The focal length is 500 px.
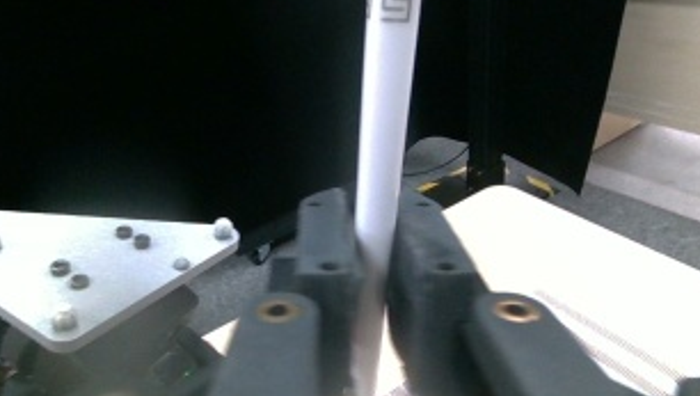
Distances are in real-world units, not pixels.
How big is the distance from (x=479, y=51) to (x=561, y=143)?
1.161 ft

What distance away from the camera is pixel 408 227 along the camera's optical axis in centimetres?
9.1

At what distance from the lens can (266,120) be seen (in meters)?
1.33

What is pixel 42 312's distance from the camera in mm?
125

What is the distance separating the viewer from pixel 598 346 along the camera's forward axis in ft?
1.28

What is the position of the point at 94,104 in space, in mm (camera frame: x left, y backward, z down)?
(554, -1045, -204)

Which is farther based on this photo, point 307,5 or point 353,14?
point 353,14

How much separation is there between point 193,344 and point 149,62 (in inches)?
41.06

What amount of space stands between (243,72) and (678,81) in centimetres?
120.0

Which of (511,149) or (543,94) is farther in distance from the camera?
(511,149)

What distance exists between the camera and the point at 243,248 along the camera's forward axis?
1.46 metres

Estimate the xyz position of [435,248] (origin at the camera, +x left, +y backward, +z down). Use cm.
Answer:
(-1.4, -8.4, 0.8)

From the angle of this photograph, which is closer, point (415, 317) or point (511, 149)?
point (415, 317)

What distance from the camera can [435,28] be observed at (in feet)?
4.93

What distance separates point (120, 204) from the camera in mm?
1175

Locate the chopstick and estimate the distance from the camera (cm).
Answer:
(392, 99), 8.1 cm

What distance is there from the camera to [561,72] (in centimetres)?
132.5

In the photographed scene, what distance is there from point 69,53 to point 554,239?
0.97 metres
